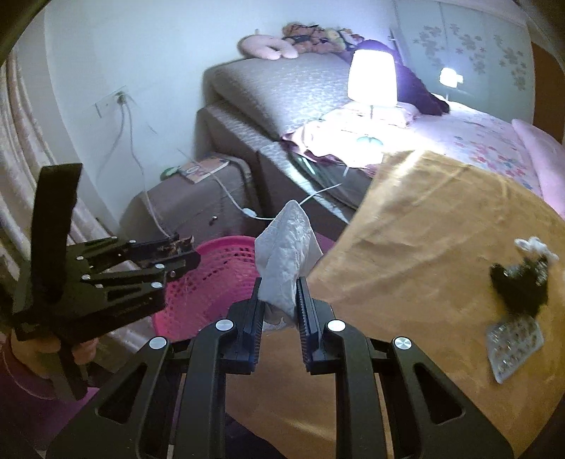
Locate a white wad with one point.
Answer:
(533,243)

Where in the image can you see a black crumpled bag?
(519, 282)

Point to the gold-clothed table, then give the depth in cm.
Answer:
(424, 247), 18.5 cm

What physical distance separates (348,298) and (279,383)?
87mm

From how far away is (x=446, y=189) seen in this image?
0.24 metres

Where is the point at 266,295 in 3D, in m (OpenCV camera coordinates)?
(-0.007, 0.030, 0.099)

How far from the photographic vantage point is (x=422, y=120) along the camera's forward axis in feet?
2.86

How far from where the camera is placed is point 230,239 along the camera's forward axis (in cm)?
33.6

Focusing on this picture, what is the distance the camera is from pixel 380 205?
24.4 cm

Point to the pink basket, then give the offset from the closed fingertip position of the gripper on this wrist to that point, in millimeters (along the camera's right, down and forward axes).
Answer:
(218, 278), offset (-111, 46, 240)

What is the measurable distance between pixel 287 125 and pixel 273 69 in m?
0.35

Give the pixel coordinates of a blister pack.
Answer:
(511, 346)

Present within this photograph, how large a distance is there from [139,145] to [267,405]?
1.10 metres

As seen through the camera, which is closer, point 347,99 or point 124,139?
point 124,139

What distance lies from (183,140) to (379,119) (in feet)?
3.19

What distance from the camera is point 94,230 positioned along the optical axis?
570 millimetres

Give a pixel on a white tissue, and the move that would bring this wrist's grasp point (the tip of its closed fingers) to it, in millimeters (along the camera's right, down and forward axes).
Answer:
(285,254), offset (1, -25, -17)

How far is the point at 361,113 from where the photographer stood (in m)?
0.91

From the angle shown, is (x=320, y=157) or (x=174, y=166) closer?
(x=320, y=157)

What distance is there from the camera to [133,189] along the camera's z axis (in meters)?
0.88

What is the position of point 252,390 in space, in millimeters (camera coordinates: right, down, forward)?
(-21, 118, 131)

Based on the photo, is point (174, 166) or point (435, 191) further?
point (174, 166)

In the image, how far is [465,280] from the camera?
14.7 cm
